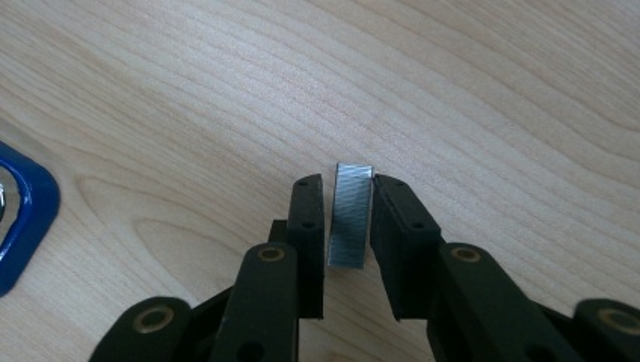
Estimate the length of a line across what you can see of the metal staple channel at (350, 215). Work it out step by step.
Actual size ≈ 1.1 cm
Endpoints: (332, 214), (368, 217)
Size in the image = sqrt((368 - 332)^2 + (217 - 214)^2) = 36 px
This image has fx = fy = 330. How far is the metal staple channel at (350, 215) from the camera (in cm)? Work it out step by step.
Distance = focal length * actual size / size in the image = 330 * 1.1 / 36 = 10.1 cm
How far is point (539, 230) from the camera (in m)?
0.115
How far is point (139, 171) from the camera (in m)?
0.124
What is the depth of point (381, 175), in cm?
10.8
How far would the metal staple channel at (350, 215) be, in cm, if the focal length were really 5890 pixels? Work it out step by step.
Distance = focal length * actual size / size in the image = 5890 * 1.1 / 36 = 180.0 cm
